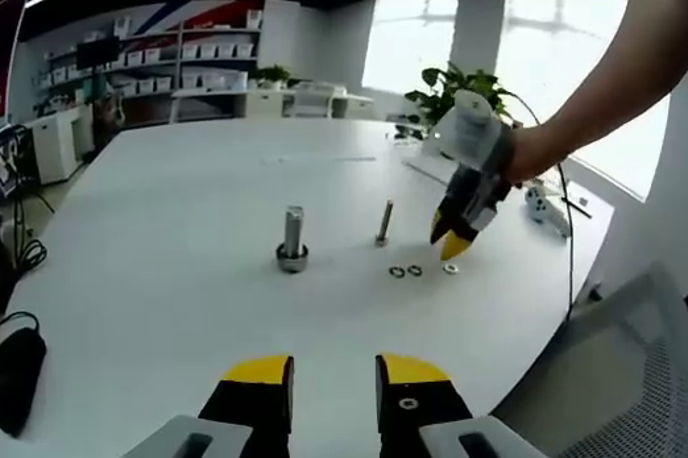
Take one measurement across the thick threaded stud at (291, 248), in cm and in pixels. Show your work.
Physical size: about 7.2 cm
Opposite edges: (291, 205), (291, 273)
Size in pixels = 273 - 205 = 68 px
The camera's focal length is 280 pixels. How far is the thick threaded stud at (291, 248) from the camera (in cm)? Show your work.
Distance = focal length * physical size / size in pixels = 280 * 7.2 / 68 = 29.6 cm
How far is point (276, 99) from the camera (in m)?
2.672
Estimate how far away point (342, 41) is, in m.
4.052
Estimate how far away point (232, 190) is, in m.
0.452
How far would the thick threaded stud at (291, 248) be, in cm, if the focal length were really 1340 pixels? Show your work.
Distance = focal length * physical size / size in pixels = 1340 * 7.2 / 68 = 141.9 cm
